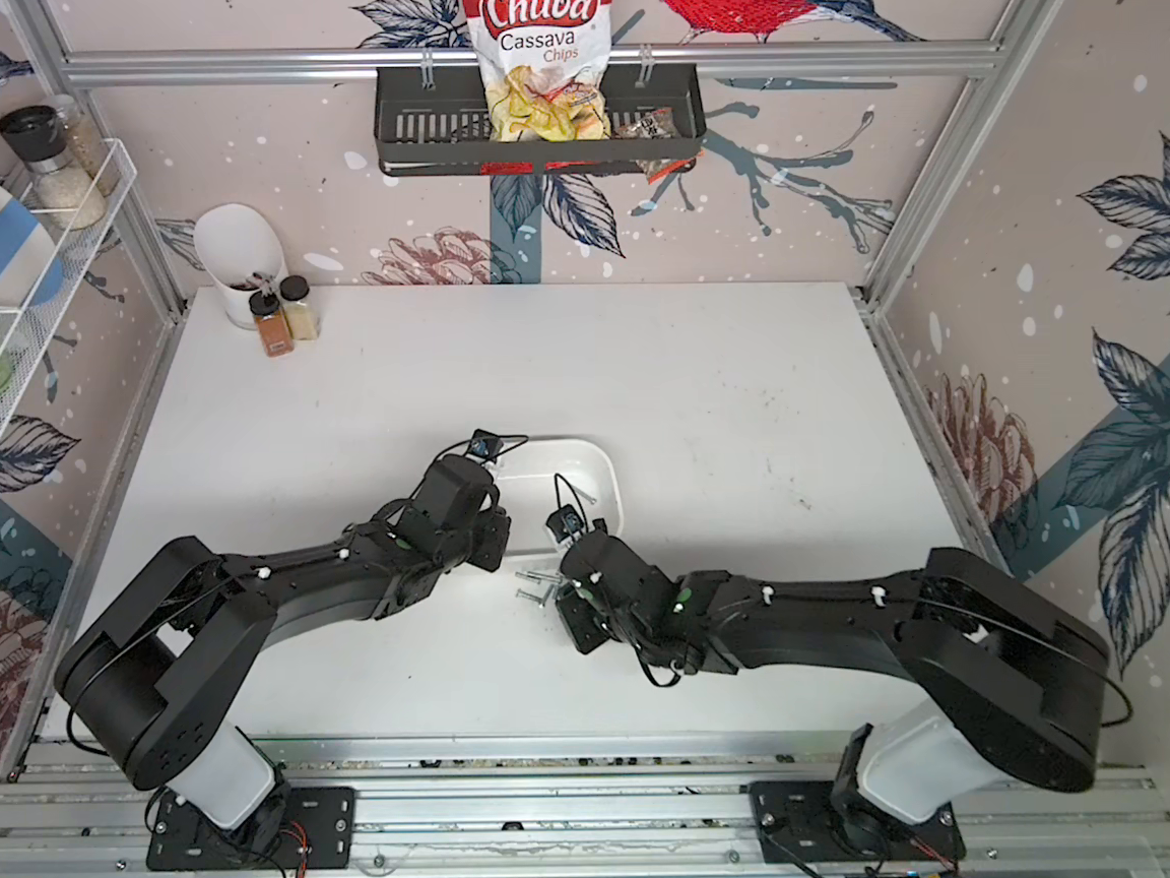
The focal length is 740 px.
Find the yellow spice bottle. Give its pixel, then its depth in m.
(298, 305), 1.121 m
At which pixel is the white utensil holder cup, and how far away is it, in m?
(238, 246), 1.129 m
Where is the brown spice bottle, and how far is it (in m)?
(276, 336), 1.129 m
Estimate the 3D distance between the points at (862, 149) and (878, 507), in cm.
52.7
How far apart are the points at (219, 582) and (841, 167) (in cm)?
105.1
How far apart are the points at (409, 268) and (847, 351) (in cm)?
72.2
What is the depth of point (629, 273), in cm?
125.8
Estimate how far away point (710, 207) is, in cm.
118.4
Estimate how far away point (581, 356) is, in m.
1.159
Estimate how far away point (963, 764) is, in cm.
52.4
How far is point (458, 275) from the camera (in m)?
1.265
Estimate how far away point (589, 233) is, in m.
1.218
